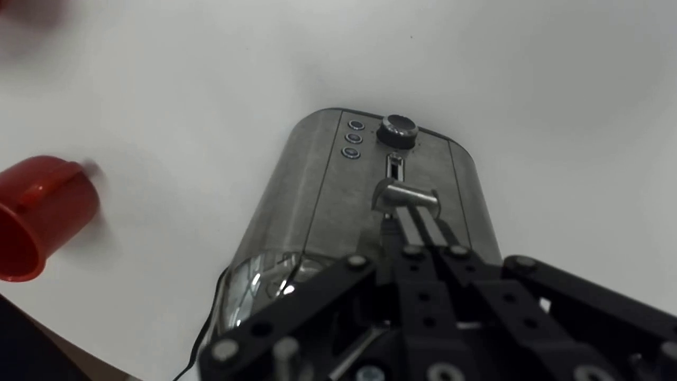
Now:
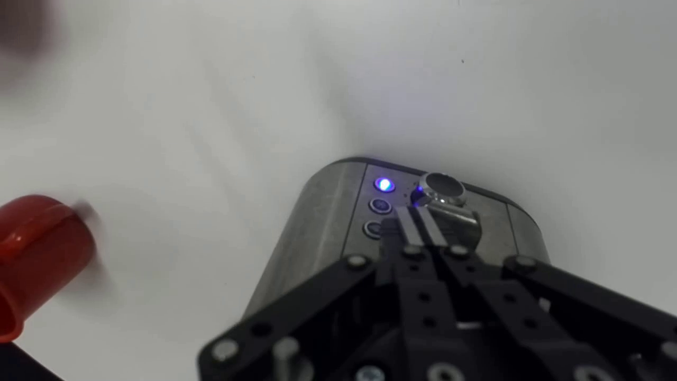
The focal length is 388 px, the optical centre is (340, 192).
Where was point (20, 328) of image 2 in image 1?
[42, 266]
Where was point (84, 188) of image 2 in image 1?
[91, 148]
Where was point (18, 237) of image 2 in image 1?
[39, 187]
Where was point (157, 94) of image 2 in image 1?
[161, 65]
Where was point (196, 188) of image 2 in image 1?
[193, 146]
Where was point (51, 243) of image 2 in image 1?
[65, 195]
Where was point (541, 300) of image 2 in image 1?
on the gripper
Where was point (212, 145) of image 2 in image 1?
[208, 108]
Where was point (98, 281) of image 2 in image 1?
[99, 235]
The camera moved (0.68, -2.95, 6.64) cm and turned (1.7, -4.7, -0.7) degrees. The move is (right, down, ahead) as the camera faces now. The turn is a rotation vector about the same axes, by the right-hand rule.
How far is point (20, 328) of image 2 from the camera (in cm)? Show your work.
Match in image 1: (42, 266)
Lens distortion: small
Corrected for the turn = (42, 266) rotated by (-1.7, 4.7, 0.7) degrees = (87, 270)
Parallax in x = 87 - 20 = 67 px
Pixels from centre = 87 - 340 = -253 px
Depth = (focal length × move right - pixels from centre × move ahead) / parallax = (388 × 0.68 - (-253) × 6.64) / 67 = (263.84 - (-1679.92)) / 67 = 1943.76 / 67 = 29.0 cm
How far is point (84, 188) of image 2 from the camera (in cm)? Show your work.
Match in image 1: (91, 148)
Lens distortion: small
Corrected for the turn = (91, 148) rotated by (-1.7, 4.7, 0.7) degrees = (135, 159)
Parallax in x = 135 - 84 = 51 px
Pixels from centre = 135 - 340 = -205 px
Depth = (focal length × move right - pixels from centre × move ahead) / parallax = (388 × 0.68 - (-205) × 6.64) / 51 = (263.84 - (-1361.2)) / 51 = 1625.04 / 51 = 31.9 cm
